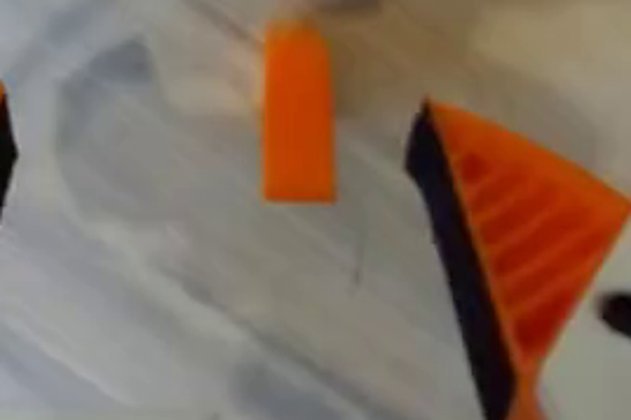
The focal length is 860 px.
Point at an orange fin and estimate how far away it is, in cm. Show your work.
Pixel: (296, 113)
Edges: (261, 113), (333, 110)
Size in pixels = sqrt((333 - 261)^2 + (113 - 110)^2) = 72 px
True size ≈ 2.1 cm
Distance from the camera = focal length * true size / size in pixels = 860 * 2.1 / 72 = 25.1 cm
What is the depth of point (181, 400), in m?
0.342
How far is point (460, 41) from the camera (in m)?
0.309
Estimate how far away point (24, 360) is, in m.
0.343
